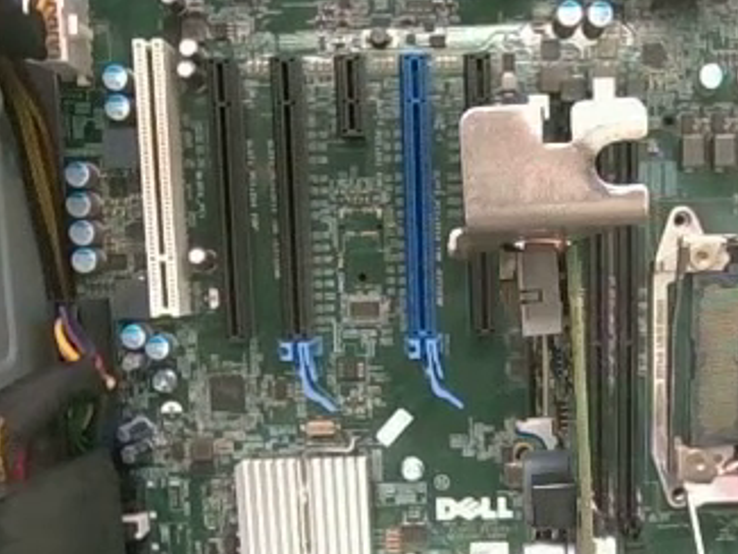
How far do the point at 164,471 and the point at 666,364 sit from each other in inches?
6.85

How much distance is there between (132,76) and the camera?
0.306 m

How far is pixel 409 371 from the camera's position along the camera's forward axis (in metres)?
0.301

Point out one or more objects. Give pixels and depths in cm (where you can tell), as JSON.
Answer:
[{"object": "gpu", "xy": [548, 514]}, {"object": "motherboard", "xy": [337, 289], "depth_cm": 30.4}]

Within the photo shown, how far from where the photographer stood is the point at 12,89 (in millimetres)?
282

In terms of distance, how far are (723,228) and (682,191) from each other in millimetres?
18

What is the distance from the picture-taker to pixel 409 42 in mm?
301

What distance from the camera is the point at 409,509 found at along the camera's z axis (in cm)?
30.2

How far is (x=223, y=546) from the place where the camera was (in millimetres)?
308

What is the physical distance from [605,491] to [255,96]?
17.5 centimetres

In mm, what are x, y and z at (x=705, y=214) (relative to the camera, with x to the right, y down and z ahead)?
(112, -21, 291)

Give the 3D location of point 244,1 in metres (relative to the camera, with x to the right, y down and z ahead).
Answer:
(-0.038, -0.087, 0.306)

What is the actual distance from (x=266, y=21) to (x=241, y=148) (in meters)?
0.041

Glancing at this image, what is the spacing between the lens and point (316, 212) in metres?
0.304

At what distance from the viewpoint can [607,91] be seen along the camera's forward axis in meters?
0.275
